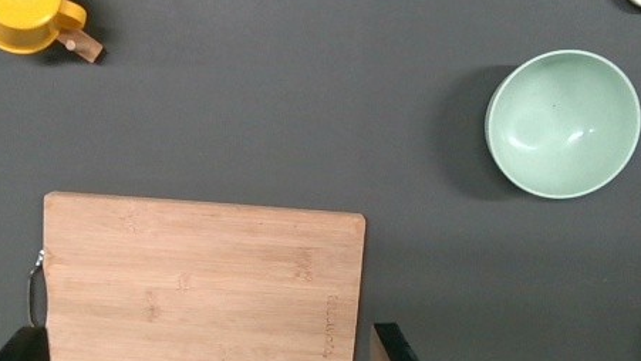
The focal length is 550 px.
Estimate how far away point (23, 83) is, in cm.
56.7
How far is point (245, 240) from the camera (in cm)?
56.0
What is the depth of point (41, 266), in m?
0.586
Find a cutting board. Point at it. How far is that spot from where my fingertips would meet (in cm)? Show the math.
Where the fingertips would meet: pixel (212, 360), depth ≈ 16.4 cm
Cutting board: pixel (206, 313), depth ≈ 57.2 cm
Forward = object depth - fingertip depth = 57.2 - 16.4 = 40.8 cm
Right of the fingertips ≈ -3.2 cm
Down from the fingertips ≈ 10.5 cm
Straight-line distance = √(forward² + right² + down²) = √(40.8² + (-3.2)² + 10.5²) = 42.3 cm
